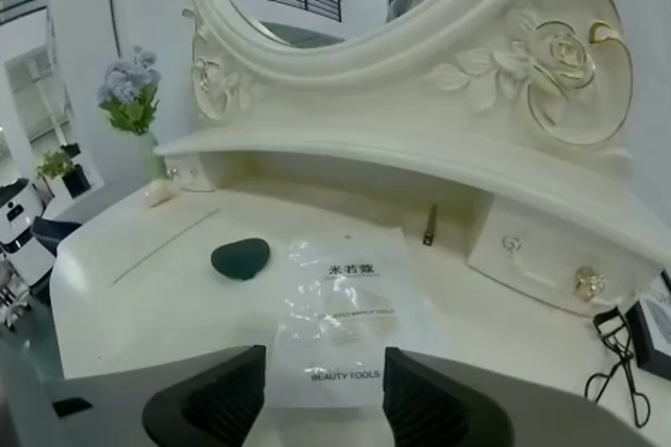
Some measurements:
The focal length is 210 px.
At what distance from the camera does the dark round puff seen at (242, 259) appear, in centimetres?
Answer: Its depth is about 18.7 cm.
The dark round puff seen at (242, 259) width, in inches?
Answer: Roughly 2.1 in.
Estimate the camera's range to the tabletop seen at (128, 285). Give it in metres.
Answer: Somewhere near 0.185 m.
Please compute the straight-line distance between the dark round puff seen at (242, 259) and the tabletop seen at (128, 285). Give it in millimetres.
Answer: I get 146 mm.
